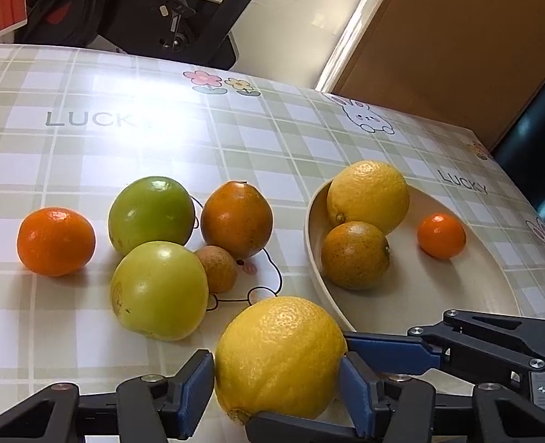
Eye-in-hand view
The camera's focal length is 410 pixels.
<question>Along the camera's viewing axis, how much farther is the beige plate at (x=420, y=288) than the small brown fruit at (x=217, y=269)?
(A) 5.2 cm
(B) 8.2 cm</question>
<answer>(B)</answer>
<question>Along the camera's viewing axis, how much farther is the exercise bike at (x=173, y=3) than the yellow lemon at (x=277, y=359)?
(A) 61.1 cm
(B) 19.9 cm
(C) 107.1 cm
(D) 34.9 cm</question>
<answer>(A)</answer>
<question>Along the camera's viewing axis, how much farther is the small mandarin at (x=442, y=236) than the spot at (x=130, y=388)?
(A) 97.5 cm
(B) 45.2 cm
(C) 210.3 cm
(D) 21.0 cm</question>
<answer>(D)</answer>
